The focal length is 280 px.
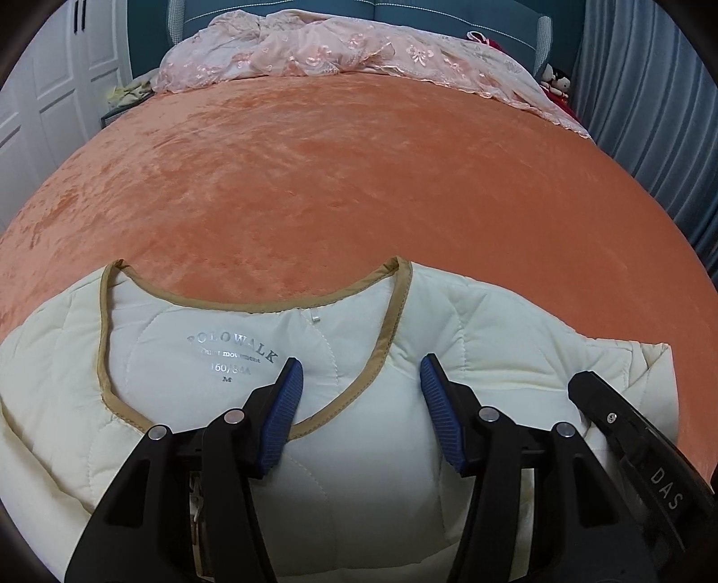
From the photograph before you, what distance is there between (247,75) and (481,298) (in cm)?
90.1

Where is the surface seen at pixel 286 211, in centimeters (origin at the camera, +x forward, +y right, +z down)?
(17.8, -4.9, -5.3)

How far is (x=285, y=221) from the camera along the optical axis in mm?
171

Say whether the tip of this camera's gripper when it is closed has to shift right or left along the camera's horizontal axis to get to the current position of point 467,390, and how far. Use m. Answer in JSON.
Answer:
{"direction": "right", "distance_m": 0.038}

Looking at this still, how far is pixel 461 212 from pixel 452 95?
23.73 inches

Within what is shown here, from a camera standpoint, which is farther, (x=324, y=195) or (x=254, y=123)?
(x=254, y=123)

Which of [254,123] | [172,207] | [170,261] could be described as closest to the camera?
[170,261]

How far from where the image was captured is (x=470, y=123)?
14.77 inches

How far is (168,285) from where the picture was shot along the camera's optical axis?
13.3cm

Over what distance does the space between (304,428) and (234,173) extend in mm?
214

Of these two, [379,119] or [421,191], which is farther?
[379,119]

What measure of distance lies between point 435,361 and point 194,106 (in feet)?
2.06

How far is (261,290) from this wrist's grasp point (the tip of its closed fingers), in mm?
61

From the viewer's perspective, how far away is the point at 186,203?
18.2 cm

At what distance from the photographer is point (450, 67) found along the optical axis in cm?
66.4

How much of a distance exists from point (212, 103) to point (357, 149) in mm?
412

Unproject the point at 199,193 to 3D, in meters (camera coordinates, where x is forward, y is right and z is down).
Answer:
(0.192, -0.131, -0.081)

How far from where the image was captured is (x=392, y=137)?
27.7 cm

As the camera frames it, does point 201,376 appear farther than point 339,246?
No

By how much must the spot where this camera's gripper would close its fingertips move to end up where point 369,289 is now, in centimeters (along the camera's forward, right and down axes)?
(1.0, 0.6, -3.6)

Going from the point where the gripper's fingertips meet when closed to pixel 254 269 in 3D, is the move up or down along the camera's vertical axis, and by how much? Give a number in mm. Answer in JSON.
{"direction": "up", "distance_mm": 47}

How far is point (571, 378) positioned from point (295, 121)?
0.38m

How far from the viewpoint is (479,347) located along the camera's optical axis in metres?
0.12

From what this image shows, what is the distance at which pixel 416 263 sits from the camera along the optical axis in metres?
0.16

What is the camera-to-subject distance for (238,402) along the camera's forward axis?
0.10 meters

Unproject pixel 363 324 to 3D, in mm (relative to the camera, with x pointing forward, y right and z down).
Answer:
(127, 2, 15)

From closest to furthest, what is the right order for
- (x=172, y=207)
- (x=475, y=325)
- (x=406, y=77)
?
(x=475, y=325) → (x=172, y=207) → (x=406, y=77)
